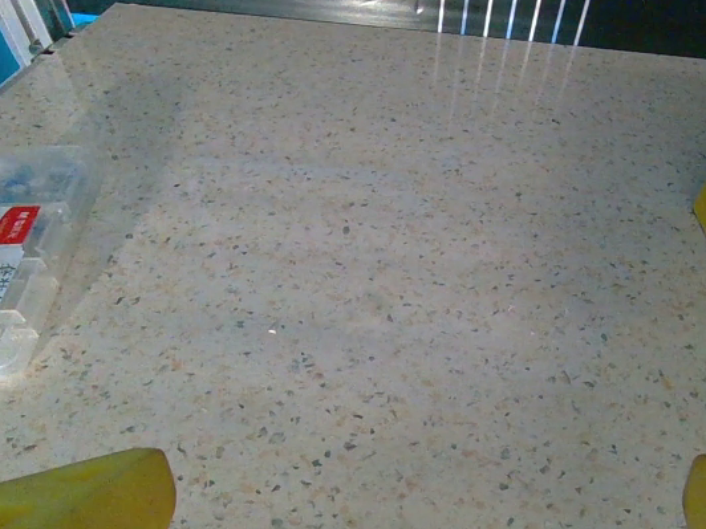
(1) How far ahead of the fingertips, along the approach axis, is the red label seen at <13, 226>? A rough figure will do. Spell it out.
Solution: One hundred twenty-nine millimetres
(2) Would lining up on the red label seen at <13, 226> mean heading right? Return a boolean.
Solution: False
